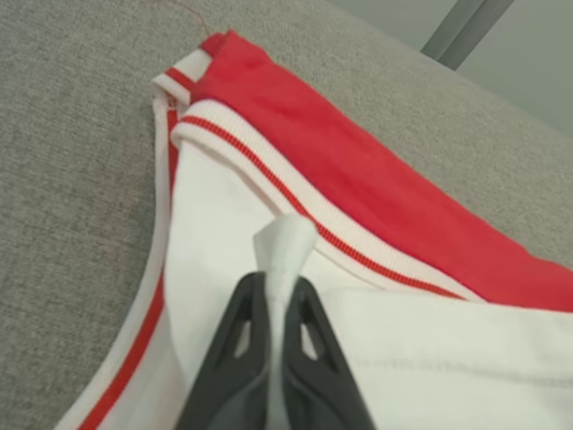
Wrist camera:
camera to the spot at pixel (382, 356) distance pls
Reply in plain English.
The range from the camera to the spot at pixel (382, 356) is 13.6 cm.
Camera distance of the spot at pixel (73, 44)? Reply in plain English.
From the lens, the spot at pixel (73, 44) is about 18.2 cm away.
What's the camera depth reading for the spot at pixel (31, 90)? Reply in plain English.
From the lens, the spot at pixel (31, 90) is about 15.9 cm away.
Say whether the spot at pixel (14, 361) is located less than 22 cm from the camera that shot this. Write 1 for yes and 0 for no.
1
